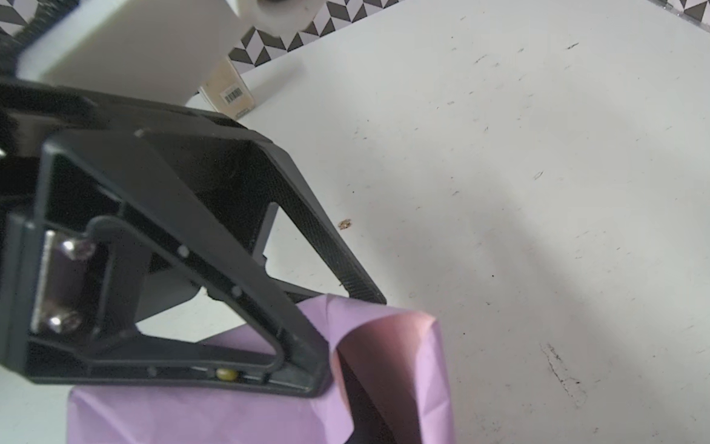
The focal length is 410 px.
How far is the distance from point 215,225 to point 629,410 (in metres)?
0.216

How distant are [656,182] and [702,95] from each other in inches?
4.63

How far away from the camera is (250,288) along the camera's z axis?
0.352 ft

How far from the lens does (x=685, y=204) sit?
0.257 meters

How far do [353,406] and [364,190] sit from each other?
0.927 ft

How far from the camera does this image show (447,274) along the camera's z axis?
287 mm

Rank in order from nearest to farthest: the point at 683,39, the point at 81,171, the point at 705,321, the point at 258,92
1. the point at 81,171
2. the point at 705,321
3. the point at 683,39
4. the point at 258,92

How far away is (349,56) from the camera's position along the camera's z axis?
57.6 cm

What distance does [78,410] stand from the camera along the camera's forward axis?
0.392 ft

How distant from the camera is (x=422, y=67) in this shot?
0.496 metres

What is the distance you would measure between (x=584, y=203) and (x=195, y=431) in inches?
11.26

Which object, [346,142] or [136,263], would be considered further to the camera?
[346,142]

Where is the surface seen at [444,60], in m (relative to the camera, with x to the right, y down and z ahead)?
(0.111, -0.174, 0.488)

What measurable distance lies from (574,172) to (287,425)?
0.294 meters

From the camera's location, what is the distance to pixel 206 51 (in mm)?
143

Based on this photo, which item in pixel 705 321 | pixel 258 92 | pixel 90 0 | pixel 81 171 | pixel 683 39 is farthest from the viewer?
pixel 258 92

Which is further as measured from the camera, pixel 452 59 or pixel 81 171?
pixel 452 59

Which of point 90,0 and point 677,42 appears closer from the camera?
point 90,0

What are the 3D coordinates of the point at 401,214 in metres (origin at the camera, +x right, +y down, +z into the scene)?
(0.043, -0.004, 0.343)

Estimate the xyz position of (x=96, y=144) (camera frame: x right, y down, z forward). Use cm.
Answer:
(-5.7, -1.5, 10.9)

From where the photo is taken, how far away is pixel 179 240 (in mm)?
108

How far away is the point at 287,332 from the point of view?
11.1 cm

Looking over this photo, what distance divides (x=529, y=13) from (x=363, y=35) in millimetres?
225
